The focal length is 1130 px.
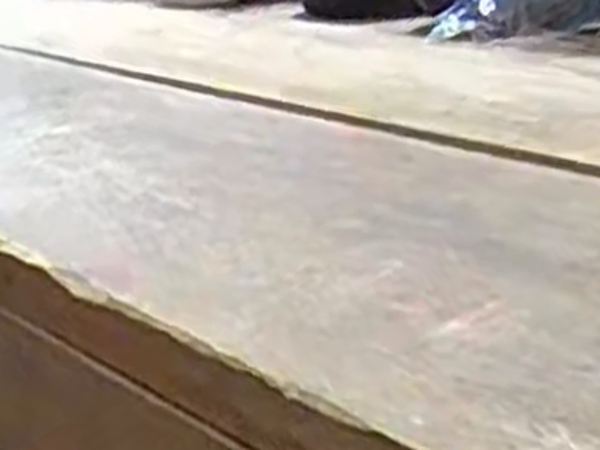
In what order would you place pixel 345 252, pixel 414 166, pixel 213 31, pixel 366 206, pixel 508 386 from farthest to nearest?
pixel 213 31 > pixel 414 166 > pixel 366 206 > pixel 345 252 > pixel 508 386

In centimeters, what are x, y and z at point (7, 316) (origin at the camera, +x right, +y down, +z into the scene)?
(-8.7, 2.7, 33.2)

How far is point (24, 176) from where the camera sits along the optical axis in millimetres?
406

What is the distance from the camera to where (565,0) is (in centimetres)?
58.1

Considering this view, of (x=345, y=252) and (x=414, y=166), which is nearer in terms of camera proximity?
(x=345, y=252)

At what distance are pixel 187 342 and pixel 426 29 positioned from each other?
1.374 feet

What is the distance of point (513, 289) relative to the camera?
290mm

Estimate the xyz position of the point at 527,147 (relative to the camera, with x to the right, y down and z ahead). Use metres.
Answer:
(0.085, -0.029, 0.426)

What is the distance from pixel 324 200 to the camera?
0.371 meters

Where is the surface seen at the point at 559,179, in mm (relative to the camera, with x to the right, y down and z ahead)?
(86, -15, 381)

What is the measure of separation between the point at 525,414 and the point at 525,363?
2.3cm

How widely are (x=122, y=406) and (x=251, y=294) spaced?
4.5cm

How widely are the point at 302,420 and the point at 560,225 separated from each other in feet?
0.417

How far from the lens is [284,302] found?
0.289m

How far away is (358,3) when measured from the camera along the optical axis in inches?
28.02

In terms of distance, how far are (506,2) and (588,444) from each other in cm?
42.5

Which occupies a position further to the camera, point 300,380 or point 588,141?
point 588,141

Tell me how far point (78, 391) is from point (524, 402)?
130 mm

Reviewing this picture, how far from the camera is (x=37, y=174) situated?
16.02 inches

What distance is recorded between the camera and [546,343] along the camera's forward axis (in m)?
0.259

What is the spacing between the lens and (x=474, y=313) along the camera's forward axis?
27.6cm

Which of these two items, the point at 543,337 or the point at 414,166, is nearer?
the point at 543,337

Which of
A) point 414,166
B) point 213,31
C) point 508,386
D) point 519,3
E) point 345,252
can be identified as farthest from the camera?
point 213,31
